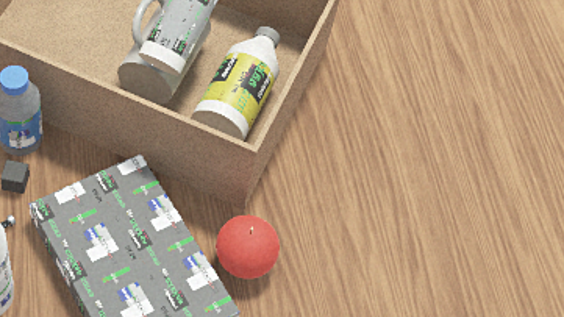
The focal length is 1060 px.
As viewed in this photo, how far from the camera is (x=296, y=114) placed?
4.112 ft

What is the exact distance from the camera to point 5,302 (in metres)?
1.06

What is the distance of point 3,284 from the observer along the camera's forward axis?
1.03m

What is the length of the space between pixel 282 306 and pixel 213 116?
217 millimetres

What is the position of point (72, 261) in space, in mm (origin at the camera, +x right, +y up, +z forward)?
(-213, -106, 1075)

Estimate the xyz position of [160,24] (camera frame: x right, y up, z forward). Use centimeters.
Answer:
(-13.1, 14.5, 113.5)

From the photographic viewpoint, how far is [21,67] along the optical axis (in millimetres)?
1092

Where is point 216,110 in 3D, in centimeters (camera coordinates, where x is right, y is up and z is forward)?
(-7.2, 5.3, 116.0)

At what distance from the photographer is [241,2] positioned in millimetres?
1304

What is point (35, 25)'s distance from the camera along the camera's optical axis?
1265 mm

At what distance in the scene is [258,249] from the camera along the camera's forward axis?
1.09 m

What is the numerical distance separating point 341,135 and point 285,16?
0.543 ft

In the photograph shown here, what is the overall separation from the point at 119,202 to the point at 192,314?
146 millimetres

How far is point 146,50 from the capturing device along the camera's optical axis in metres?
1.13

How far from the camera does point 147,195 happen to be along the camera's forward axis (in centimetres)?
112.7
